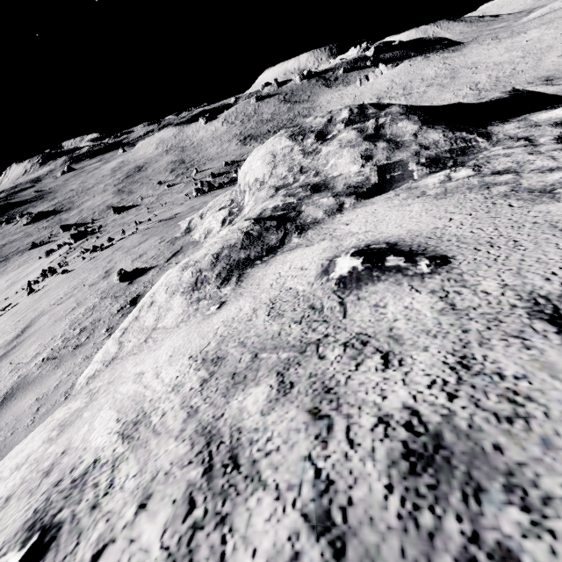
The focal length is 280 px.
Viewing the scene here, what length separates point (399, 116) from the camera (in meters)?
5.69

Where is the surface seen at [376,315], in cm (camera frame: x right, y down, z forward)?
(60, 22, 176)

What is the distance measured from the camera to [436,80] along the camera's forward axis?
169 ft

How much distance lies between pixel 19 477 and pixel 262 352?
1923 mm

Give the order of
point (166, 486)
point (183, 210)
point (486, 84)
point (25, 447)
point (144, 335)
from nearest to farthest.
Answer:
point (166, 486) < point (25, 447) < point (144, 335) < point (183, 210) < point (486, 84)

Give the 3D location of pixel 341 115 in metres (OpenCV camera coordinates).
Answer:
(1.41, -3.87, 6.58)

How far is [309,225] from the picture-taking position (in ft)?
12.9

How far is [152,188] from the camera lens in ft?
195

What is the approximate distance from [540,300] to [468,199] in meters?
1.68

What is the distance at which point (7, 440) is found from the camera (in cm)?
310

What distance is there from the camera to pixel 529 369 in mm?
1127

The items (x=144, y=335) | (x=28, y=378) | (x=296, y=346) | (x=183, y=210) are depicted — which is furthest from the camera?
(x=183, y=210)

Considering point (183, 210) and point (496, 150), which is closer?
point (496, 150)

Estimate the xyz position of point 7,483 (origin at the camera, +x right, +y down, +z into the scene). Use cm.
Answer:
(-192, 142, 198)

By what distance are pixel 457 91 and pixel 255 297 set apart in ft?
186

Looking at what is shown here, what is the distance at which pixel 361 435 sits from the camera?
1.11 m

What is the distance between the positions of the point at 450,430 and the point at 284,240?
3108 mm

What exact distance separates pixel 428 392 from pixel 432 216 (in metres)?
2.02

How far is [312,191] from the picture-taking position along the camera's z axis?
4.99m

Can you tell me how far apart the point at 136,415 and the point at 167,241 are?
8145 millimetres

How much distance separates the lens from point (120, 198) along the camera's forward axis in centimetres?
6162

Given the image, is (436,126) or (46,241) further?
(46,241)

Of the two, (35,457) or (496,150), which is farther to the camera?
(496,150)
